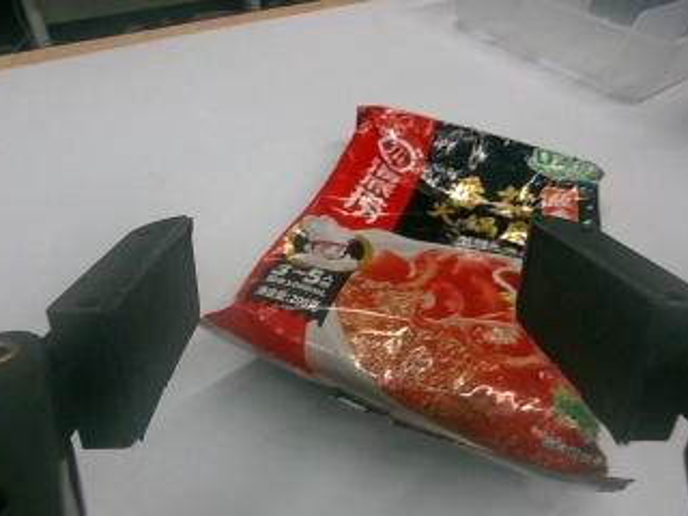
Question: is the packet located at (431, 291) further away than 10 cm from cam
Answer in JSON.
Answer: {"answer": true}

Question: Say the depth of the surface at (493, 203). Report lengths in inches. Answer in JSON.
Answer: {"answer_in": 10.5}

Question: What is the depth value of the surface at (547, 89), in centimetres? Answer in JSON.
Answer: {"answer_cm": 41.1}

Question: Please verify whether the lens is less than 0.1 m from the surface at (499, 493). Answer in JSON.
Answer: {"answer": false}

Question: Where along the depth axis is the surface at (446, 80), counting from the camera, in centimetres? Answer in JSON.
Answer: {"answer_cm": 40.4}

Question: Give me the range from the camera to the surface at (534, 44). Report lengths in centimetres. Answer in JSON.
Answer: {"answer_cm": 44.2}

